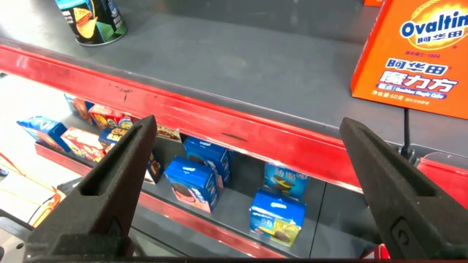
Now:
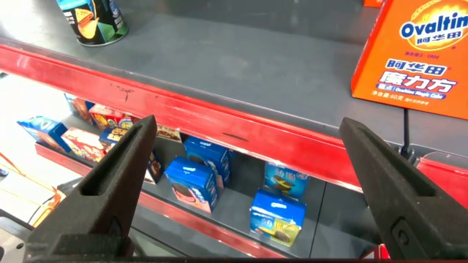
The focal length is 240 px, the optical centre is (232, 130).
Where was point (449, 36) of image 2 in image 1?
[450, 36]
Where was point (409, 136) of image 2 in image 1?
[410, 136]
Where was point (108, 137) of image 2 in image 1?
[108, 137]
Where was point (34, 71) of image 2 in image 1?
[32, 71]
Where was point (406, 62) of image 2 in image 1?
[406, 62]
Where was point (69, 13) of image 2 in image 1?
[68, 12]
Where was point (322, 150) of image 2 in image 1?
[322, 151]
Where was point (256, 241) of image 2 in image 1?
[256, 241]
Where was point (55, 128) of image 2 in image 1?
[54, 128]
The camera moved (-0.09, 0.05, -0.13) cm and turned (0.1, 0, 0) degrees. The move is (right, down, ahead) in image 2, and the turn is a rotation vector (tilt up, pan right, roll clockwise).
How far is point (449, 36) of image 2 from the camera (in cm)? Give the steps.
Same point in image 1: (450, 36)
Lens distortion: small
Corrected for the turn = (450, 36) rotated by (-0.1, 0, 0) degrees = (450, 36)
Parallax in x = 450 − 449 = 1 px, too small to triangulate
Depth ≈ 16.1 cm
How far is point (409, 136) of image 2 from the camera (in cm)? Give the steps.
Same point in image 1: (410, 136)
Lens distortion: small
Corrected for the turn = (410, 136) rotated by (-0.1, 0, 0) degrees = (410, 136)
Parallax in x = 410 − 409 = 1 px, too small to triangulate
Depth ≈ 19.1 cm
